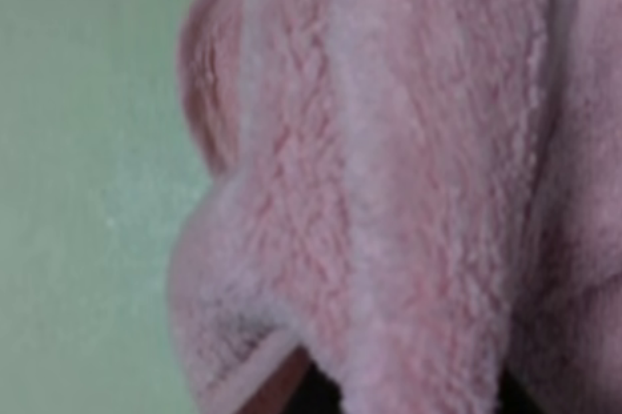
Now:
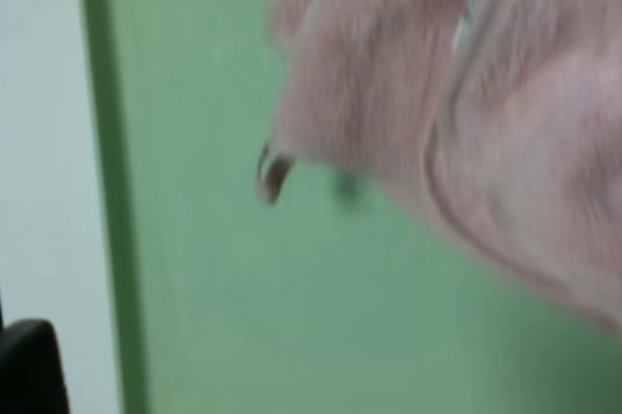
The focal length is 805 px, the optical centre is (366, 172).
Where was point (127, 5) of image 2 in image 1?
out of view
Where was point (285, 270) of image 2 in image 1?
out of view
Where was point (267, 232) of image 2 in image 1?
out of view
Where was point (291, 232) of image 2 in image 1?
out of view
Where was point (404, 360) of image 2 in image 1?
out of view
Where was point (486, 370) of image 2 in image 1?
out of view
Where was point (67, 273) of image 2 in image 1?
out of view
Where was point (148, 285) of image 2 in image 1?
out of view
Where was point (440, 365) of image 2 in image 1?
out of view
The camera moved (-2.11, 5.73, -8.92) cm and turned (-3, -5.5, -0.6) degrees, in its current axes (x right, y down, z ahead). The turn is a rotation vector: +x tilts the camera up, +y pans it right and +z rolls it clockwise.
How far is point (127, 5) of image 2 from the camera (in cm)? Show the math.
In image 1: out of view, so can't triangulate
Depth ~ 32.5 cm
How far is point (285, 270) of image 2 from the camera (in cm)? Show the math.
In image 1: out of view, so can't triangulate
Depth ~ 31.0 cm
